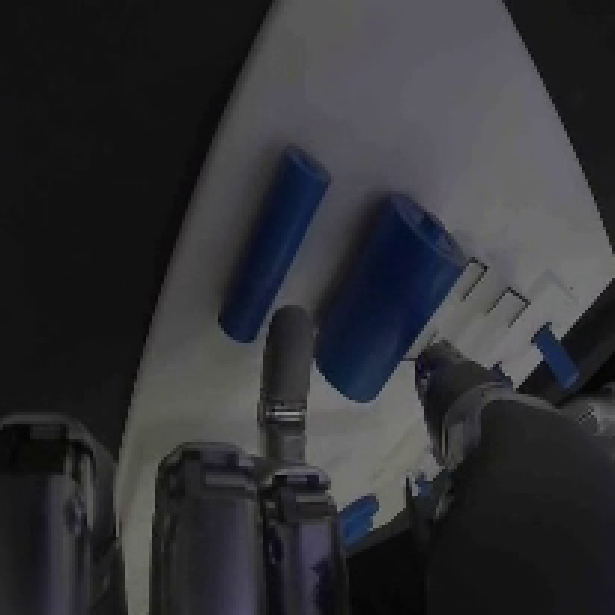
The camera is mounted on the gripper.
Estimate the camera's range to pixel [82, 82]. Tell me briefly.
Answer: 0.085 metres or so.
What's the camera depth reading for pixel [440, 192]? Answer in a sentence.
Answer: Pixel [440, 192] sits about 0.154 metres away.
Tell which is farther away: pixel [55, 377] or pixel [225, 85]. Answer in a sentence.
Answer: That would be pixel [55, 377].
